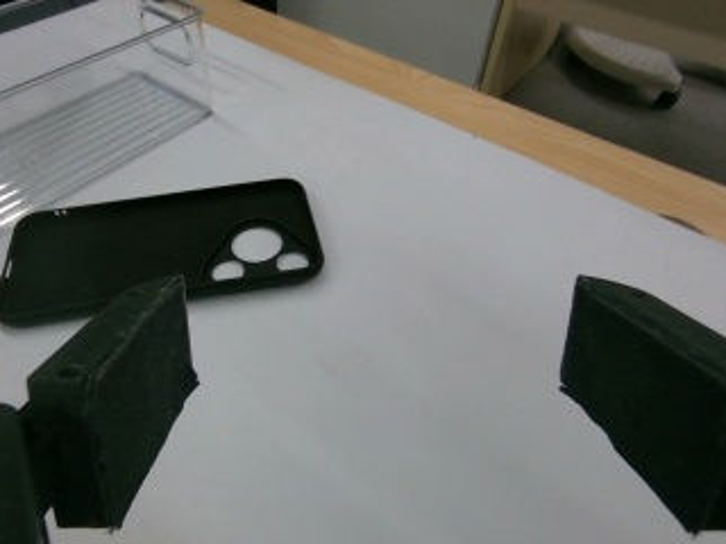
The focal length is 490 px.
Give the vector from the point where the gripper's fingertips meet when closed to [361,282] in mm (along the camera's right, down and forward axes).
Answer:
(-3, -1, 155)

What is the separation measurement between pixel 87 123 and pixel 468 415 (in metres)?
0.275

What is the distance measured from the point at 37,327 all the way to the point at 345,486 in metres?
0.167

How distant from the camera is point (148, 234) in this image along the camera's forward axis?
277 mm

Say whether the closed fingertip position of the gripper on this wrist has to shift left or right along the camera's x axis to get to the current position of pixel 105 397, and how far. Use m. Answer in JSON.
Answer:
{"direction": "left", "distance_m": 0.037}

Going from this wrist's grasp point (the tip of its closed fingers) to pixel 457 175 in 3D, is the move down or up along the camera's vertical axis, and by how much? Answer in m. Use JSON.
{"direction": "up", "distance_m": 0.071}

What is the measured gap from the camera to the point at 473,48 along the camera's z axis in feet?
4.576

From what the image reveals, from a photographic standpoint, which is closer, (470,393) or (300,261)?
(470,393)

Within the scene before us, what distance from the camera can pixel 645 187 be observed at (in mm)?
377

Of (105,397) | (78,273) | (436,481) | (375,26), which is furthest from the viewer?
(375,26)

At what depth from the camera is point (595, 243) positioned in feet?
0.992

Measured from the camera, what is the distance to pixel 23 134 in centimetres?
26.1

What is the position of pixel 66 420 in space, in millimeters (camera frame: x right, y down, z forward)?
(-39, 20, 63)

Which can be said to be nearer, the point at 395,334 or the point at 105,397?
the point at 105,397

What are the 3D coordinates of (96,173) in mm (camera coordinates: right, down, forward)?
(-172, -64, 308)

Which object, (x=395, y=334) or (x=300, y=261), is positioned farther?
(x=300, y=261)

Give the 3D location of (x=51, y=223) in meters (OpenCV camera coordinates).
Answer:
(-0.182, -0.029, 0.276)

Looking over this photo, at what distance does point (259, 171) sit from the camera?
0.323m

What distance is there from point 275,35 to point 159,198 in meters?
0.284

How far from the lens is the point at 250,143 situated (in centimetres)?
34.1

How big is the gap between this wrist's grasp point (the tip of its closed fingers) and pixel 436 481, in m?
0.122

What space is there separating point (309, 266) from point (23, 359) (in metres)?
0.143

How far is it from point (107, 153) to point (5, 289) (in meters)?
0.118

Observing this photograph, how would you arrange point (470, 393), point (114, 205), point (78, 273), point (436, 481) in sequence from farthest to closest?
point (114, 205)
point (78, 273)
point (470, 393)
point (436, 481)

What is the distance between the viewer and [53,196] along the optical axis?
0.950 feet

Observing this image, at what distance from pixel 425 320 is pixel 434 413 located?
50mm

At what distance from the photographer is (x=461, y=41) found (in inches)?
55.06
